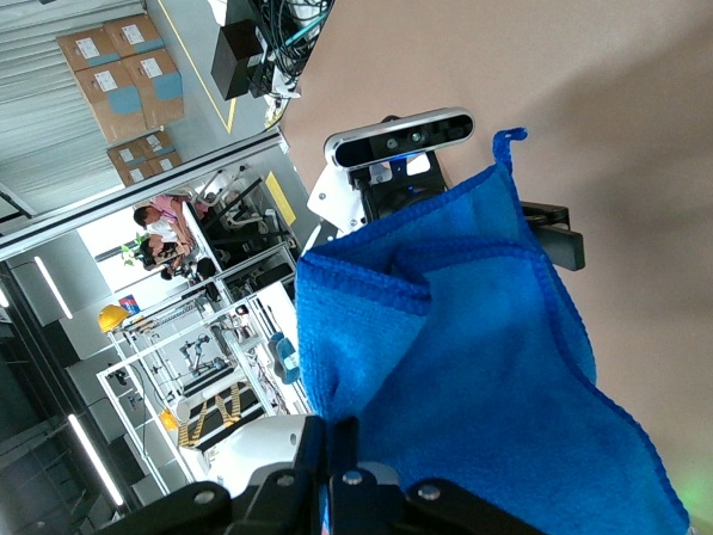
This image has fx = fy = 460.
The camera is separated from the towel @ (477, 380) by 18.0 centimetres.
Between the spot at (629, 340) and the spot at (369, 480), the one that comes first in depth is the spot at (369, 480).
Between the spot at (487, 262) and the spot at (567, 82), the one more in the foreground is the spot at (487, 262).
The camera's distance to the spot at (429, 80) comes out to 71.7 centimetres.
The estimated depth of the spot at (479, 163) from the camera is 70.4 centimetres.
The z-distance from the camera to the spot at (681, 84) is 42.6 centimetres.
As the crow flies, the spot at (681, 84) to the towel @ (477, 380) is 41.5 centimetres.
